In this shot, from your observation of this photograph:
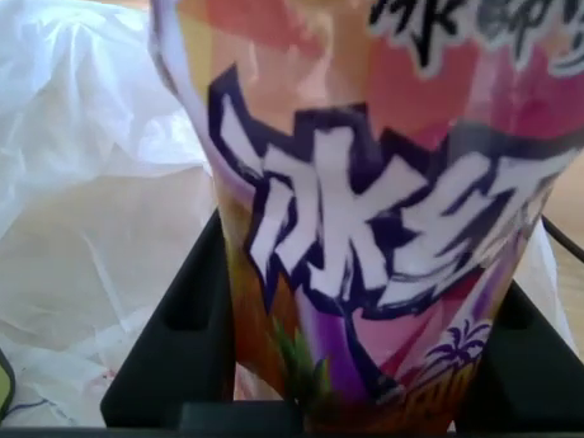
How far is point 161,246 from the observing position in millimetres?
176

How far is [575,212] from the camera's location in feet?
0.72

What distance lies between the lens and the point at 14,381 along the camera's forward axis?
14.8cm

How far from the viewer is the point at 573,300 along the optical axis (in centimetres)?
17.5

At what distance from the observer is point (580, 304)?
0.17 m
